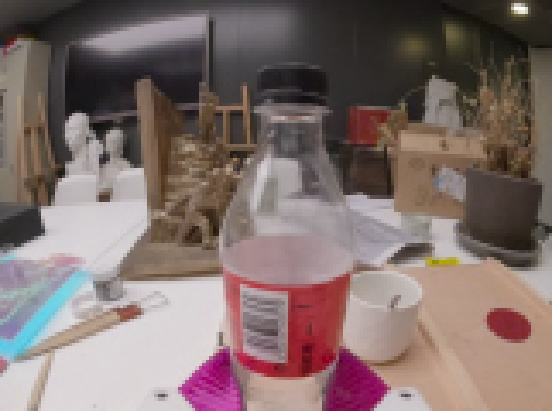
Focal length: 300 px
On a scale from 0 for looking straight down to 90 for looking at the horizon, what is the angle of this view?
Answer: 75 deg
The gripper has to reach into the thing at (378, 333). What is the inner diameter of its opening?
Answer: 8.3 cm
